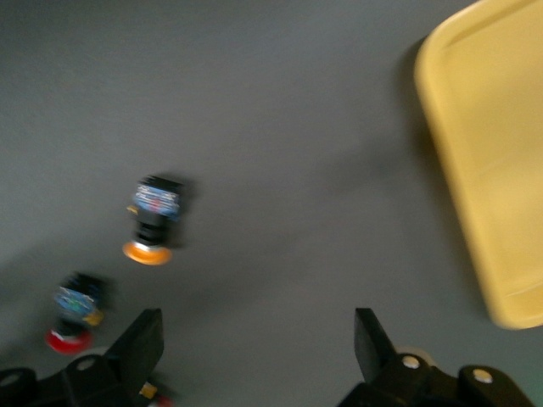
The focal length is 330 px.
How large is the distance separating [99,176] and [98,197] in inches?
0.84

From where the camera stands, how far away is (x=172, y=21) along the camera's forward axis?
0.269 m

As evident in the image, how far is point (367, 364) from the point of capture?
0.412ft

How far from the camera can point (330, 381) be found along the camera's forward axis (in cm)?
41.9

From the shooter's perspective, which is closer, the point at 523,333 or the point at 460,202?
the point at 460,202

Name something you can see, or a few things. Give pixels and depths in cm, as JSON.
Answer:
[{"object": "yellow tray", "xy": [492, 170], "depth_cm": 31.9}]

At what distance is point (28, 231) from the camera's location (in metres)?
0.331

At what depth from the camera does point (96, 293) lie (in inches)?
13.45

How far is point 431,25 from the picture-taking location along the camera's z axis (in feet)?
0.901

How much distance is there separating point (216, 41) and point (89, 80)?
0.116 meters

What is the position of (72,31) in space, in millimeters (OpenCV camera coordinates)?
(-167, -143, 269)

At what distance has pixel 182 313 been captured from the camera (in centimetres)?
37.3

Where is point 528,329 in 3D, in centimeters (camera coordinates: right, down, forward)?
(31.1, 15.2, 39.7)

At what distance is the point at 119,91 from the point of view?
0.940 feet

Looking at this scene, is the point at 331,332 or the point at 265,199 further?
the point at 331,332

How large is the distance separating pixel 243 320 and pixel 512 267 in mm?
307

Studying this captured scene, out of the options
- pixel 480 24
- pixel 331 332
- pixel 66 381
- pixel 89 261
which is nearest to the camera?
pixel 66 381

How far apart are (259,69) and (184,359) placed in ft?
1.113
